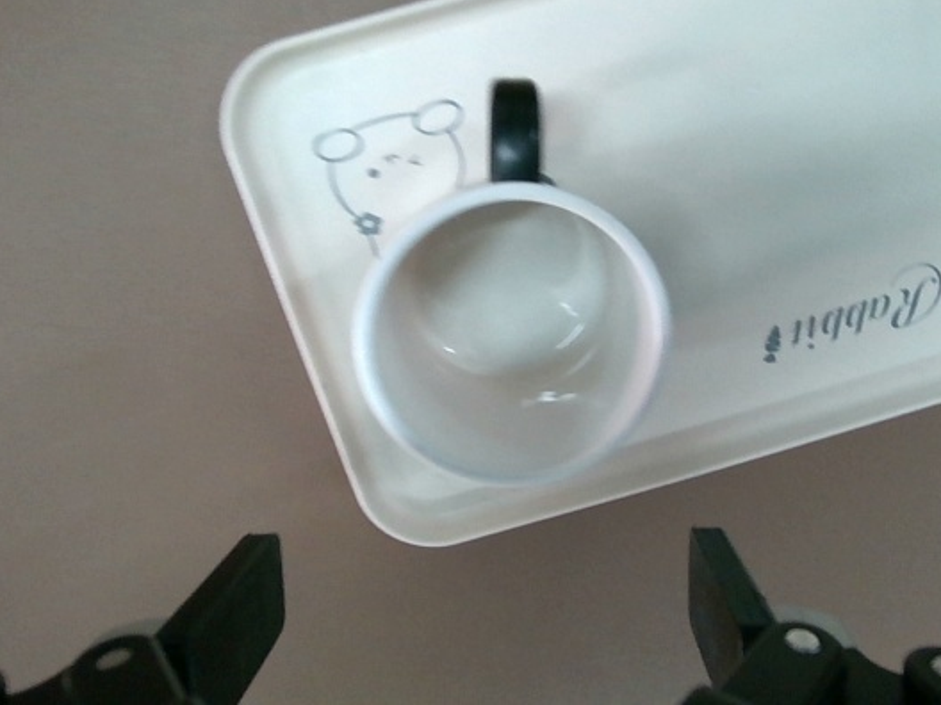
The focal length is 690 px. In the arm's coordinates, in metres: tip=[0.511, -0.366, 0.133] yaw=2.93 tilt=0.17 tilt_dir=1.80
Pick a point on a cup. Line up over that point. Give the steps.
Cup: at (512, 333)
Spot straight below the gripper: (484, 353)
Offset right in the image ~ 0.012 m
Offset up in the image ~ 0.009 m
Image right, in the arm's axes = (cos(yaw), sin(yaw)) = (cos(2.93), sin(2.93)) = (-0.978, 0.210)
Image up, in the arm's axes = (-sin(yaw), cos(yaw)) = (-0.210, -0.978)
Move = offset right * image right + offset up * image up = 0.012 * (-0.978, 0.210) + 0.009 * (-0.210, -0.978) = (-0.014, -0.006) m
New position = tip + move = (0.511, -0.366) + (-0.014, -0.006) = (0.497, -0.372) m
Length of the move = sqrt((-0.014)**2 + (-0.006)**2) = 0.015 m
Lined up before the move (within 0.02 m)? 0.015 < 0.02, so yes
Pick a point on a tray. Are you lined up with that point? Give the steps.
Tray: at (813, 118)
Spot straight below the gripper: (484, 353)
Offset right in the image ~ 0.141 m
Offset up in the image ~ 0.096 m
Image right, in the arm's axes = (cos(yaw), sin(yaw)) = (cos(2.93), sin(2.93)) = (-0.978, 0.210)
Image up, in the arm's axes = (-sin(yaw), cos(yaw)) = (-0.210, -0.978)
Move = offset right * image right + offset up * image up = 0.141 * (-0.978, 0.210) + 0.096 * (-0.210, -0.978) = (-0.158, -0.064) m
New position = tip + move = (0.511, -0.366) + (-0.158, -0.064) = (0.353, -0.430) m
Length of the move = sqrt((-0.158)**2 + (-0.064)**2) = 0.170 m
Lined up (within 0.02 m)? 0.170 >= 0.02, so no
